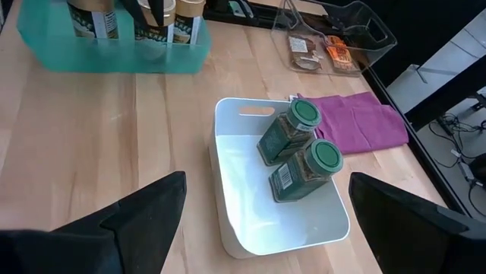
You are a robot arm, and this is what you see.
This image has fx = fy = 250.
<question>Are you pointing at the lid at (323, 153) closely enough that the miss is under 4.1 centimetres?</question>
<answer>No</answer>
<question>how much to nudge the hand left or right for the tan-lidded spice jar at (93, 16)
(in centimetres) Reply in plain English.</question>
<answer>The lateral move that lines the hand up with the tan-lidded spice jar at (93, 16) is 21.5 centimetres to the left.</answer>
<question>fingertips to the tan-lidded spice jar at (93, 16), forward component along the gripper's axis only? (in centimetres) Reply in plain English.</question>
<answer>To be level with the tan-lidded spice jar at (93, 16), the gripper must still advance 27.3 centimetres.</answer>
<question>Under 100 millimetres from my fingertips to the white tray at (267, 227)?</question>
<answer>No</answer>
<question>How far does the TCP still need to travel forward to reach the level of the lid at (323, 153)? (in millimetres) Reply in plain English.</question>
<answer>Moving straight along its axis, the tool tip reaches the level of the lid at (323, 153) after 164 millimetres.</answer>
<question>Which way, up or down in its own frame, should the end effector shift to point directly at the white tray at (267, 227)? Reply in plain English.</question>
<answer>For pointing at the white tray at (267, 227), the required vertical shift in gripper coordinates is down.</answer>
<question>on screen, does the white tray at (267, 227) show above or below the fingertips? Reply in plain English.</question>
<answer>The white tray at (267, 227) appears below the fingertips in the 2D image.</answer>
